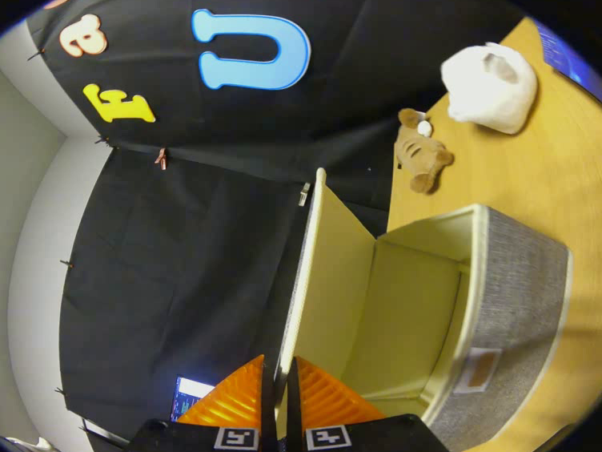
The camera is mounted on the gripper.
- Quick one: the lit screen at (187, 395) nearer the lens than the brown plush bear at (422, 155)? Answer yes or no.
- No
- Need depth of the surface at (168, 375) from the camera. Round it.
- About 92 cm
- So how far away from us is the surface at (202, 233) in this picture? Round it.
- About 109 cm
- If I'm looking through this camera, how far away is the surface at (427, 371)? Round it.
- About 29 cm
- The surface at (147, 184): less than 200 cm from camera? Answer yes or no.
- Yes
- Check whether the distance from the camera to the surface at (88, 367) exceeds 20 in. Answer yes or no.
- Yes
